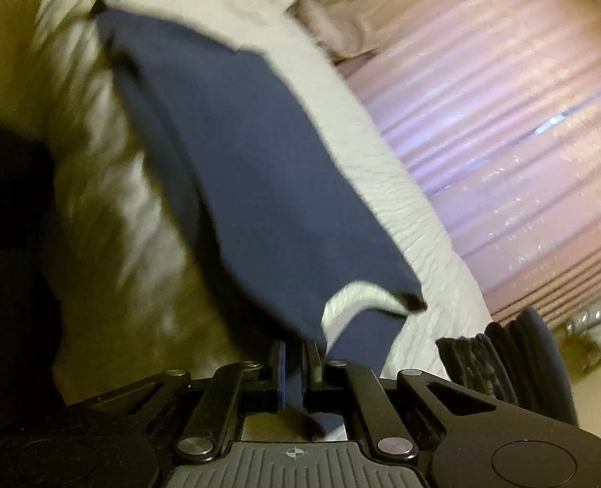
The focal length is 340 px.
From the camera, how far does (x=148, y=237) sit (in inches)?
7.70

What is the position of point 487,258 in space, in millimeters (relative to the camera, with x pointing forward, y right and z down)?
(1887, 1175, 74)

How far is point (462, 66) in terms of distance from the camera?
1.90 meters

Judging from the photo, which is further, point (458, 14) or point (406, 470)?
point (458, 14)

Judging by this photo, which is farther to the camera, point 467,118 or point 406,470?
point 467,118

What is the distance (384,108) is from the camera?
7.126 ft

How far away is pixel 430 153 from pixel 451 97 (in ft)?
1.47

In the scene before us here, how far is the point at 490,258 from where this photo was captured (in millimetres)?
1881

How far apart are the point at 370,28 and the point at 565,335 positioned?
2.52 metres

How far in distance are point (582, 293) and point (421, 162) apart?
1397 mm

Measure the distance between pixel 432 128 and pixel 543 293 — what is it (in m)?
1.29

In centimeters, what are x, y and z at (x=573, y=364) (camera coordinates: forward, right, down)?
(146.8, 169.2, 70.2)

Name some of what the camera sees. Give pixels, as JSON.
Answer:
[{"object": "bedspread", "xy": [410, 206]}]

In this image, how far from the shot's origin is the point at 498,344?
19.11 inches

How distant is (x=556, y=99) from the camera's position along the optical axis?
1.63 m

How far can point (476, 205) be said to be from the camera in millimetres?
1921

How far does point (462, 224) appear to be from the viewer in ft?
6.45
